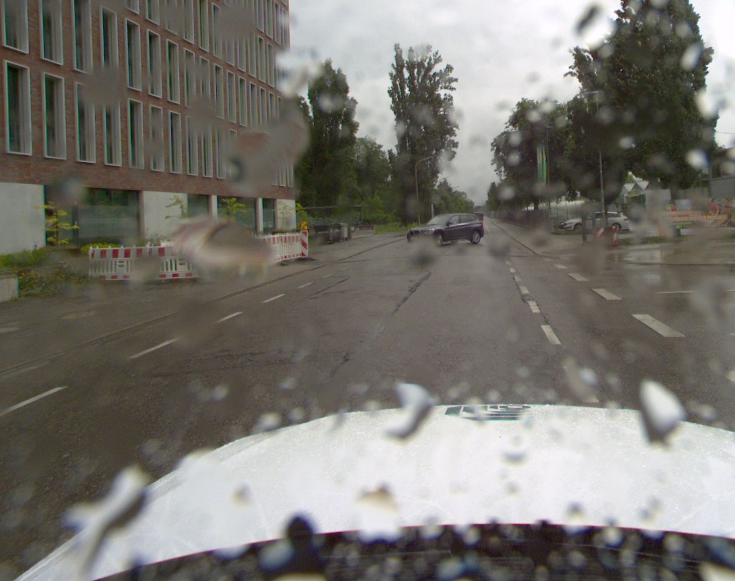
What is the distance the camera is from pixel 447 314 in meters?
7.38

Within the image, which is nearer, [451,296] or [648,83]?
[451,296]

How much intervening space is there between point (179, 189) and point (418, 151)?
5477 cm

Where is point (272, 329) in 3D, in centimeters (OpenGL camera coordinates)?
(-114, -46, -743)

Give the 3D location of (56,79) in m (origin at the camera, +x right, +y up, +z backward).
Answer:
(-10.83, 7.62, -20.72)

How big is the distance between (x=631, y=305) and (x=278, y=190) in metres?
33.3

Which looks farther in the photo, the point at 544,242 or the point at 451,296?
the point at 544,242

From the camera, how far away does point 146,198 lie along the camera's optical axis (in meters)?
25.5

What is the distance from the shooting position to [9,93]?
19599 mm

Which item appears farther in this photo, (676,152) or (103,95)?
(103,95)

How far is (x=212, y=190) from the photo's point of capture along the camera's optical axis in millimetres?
30380

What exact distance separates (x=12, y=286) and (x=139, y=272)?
3.16m

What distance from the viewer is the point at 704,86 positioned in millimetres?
18345

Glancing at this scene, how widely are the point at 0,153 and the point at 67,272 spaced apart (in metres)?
5.57

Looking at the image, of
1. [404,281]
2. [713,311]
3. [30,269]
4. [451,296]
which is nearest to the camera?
[713,311]

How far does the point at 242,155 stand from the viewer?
33798mm

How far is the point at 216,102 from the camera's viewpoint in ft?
101

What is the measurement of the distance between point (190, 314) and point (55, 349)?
6.86ft

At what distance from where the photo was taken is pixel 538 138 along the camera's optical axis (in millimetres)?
44182

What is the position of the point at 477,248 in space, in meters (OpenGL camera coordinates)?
(4.51, 1.62, -20.57)

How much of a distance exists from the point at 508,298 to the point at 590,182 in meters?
27.4

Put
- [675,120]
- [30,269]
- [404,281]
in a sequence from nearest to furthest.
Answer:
1. [404,281]
2. [30,269]
3. [675,120]

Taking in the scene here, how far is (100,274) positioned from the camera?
17.4 meters
